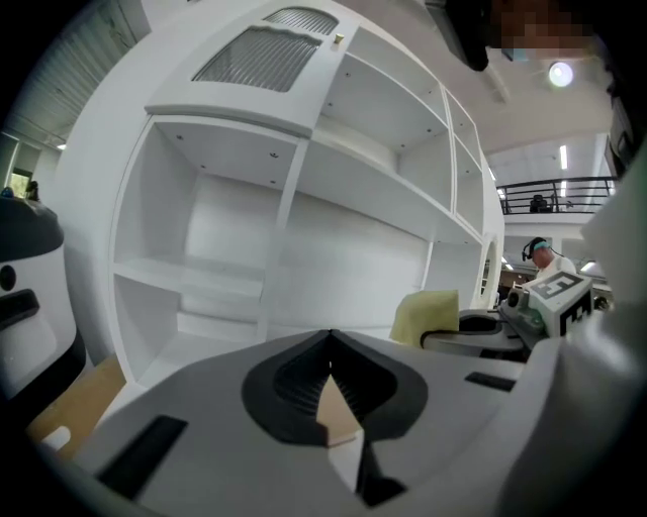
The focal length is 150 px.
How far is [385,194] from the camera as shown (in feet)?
1.096

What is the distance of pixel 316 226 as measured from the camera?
1.628 ft

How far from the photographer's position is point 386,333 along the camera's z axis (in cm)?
63.4

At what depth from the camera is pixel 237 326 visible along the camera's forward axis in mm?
412

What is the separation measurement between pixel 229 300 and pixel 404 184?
0.560 metres

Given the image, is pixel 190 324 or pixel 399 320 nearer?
pixel 399 320

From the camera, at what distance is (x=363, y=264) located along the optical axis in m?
0.578

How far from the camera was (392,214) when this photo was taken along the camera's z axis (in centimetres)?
46.3

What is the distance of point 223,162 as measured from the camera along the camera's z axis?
10.46 inches

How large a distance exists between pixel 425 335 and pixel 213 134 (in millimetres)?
403

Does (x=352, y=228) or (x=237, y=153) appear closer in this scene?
(x=237, y=153)

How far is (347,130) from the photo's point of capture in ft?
1.528

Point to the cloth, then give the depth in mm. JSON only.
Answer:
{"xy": [426, 315], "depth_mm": 134}

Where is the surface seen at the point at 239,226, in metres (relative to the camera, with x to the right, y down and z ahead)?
(-0.257, -0.093, 0.412)

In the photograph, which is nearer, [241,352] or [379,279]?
[241,352]

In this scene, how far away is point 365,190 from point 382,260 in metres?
0.347

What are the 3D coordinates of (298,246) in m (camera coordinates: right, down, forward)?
(-0.087, -0.035, 0.482)

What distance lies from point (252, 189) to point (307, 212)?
7.37 inches
